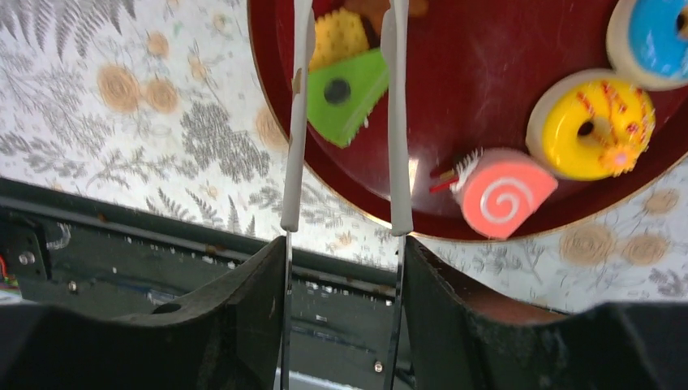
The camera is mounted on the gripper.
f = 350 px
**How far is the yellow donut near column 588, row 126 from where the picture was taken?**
approx. 23.1 cm

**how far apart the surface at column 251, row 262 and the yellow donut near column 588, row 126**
approx. 23.6 cm

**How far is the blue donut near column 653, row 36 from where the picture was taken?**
approx. 19.0 cm

